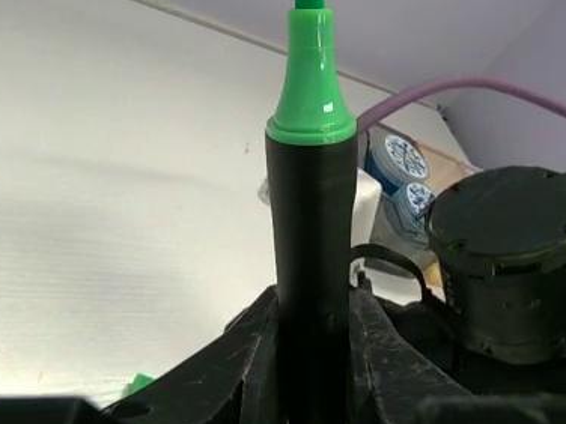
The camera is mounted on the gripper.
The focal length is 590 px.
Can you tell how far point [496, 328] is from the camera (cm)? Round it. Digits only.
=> 20
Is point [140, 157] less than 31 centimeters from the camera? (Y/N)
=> N
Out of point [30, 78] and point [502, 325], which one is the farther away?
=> point [30, 78]
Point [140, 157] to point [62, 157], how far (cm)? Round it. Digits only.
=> 6
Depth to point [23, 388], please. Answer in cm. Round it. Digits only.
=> 32
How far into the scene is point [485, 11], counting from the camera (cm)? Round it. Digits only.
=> 85
